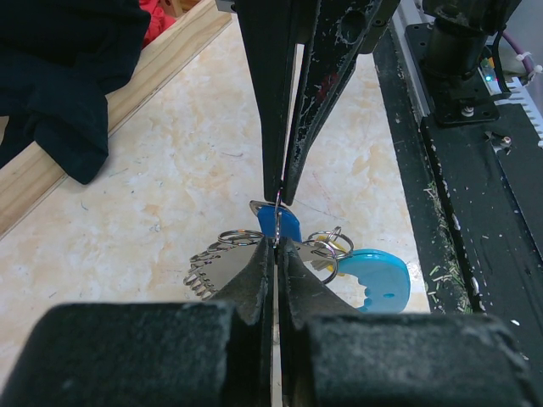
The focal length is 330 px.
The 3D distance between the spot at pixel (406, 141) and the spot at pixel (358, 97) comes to 84 mm.
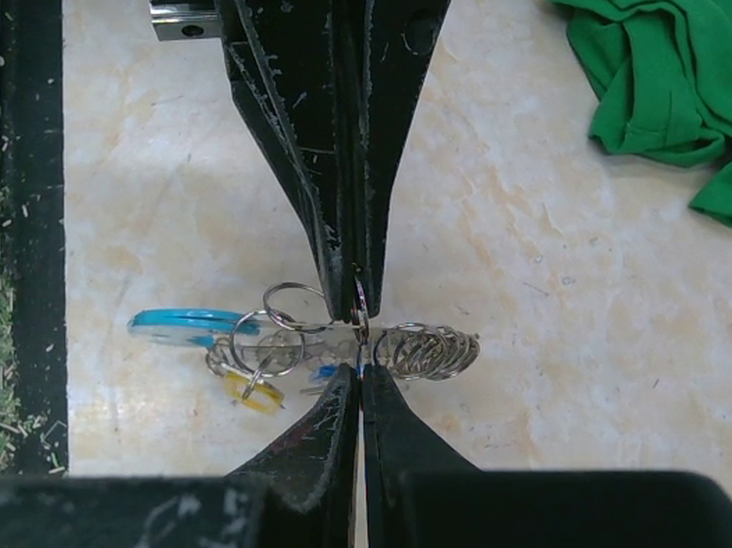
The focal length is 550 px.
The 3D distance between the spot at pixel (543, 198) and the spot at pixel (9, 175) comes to 341 mm.
